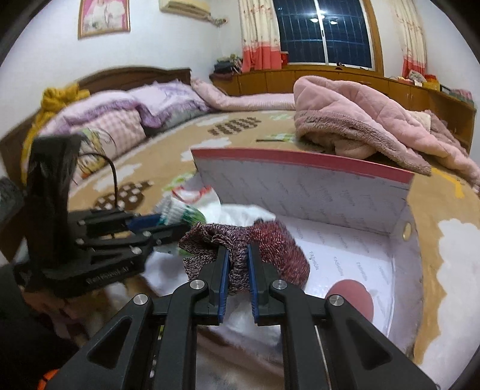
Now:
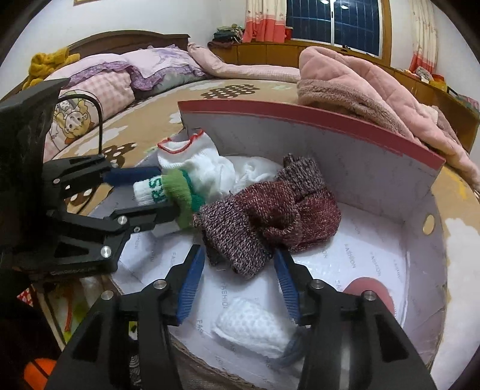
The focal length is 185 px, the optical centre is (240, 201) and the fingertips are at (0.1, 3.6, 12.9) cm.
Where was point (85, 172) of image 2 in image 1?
[107, 219]
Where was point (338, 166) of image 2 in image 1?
[323, 194]
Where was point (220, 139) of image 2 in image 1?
[229, 182]
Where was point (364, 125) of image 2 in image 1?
[339, 160]
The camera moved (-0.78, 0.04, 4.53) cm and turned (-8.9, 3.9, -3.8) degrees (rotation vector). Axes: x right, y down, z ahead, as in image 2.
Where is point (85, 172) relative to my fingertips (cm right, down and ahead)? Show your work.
Same point in image 1: (107, 219)
Lens distortion: too large to triangulate
Depth by eye ≈ 12.1 cm
Right of the camera ≈ -13.9 cm
Down from the camera ≈ -2.6 cm
From the fingertips = (right, down, depth) − fingertips = (-13.9, -2.6, 12.1) − (0.1, 3.6, 12.9) = (-14.0, -6.2, -0.8) cm
Would the fingertips close on that exact spot? no
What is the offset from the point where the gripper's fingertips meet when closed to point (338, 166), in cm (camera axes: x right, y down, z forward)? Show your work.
Same point in image 1: (323, 194)
Lens distortion: too large to triangulate
Depth by eye ≈ 15.0 cm
Right of the camera ≈ 9.0 cm
Down from the camera ≈ -3.2 cm
From the fingertips = (right, down, depth) − fingertips = (9.0, -3.2, 15.0) − (0.1, 3.6, 12.9) = (8.9, -6.8, 2.1) cm
Would the fingertips close on that exact spot? no
